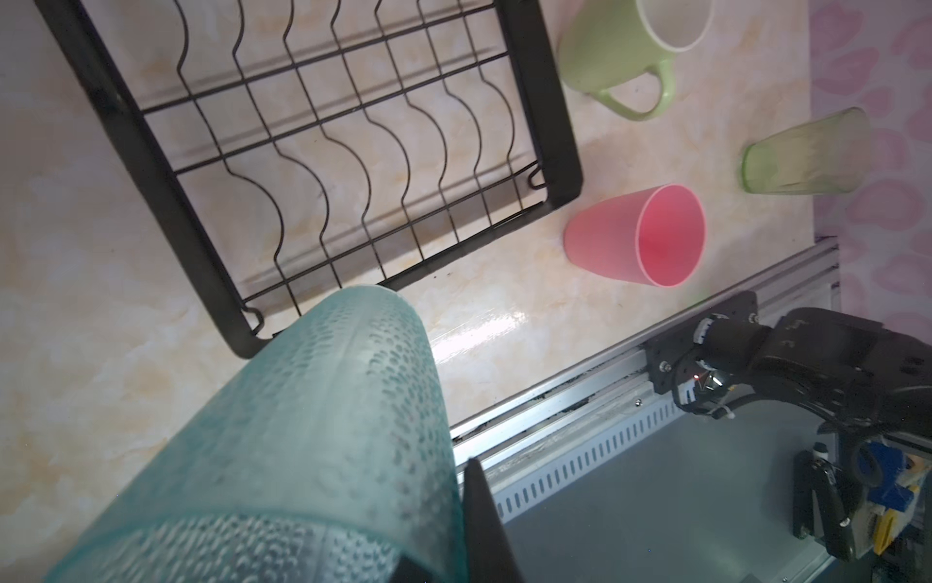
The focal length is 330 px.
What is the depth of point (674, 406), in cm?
43.8
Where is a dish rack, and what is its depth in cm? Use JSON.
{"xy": [331, 150], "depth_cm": 26.3}
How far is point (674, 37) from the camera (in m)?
0.267
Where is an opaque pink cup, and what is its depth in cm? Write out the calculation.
Location: (636, 237)
Opposite edges: (627, 194), (644, 283)
Apparent size = √((644 − 627)² + (283 − 194)²) = 91 px
Actual size ≈ 7.3 cm
Distance = focal length × actual size / apparent size = 330 × 7.3 / 91 = 26.5 cm
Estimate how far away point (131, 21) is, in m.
0.216
